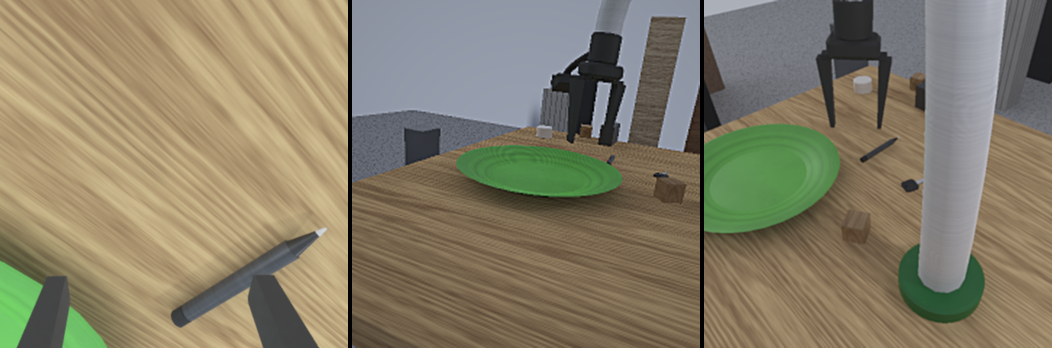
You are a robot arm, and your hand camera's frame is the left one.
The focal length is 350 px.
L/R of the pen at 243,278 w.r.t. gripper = right
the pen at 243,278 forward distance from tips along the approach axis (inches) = 0.9
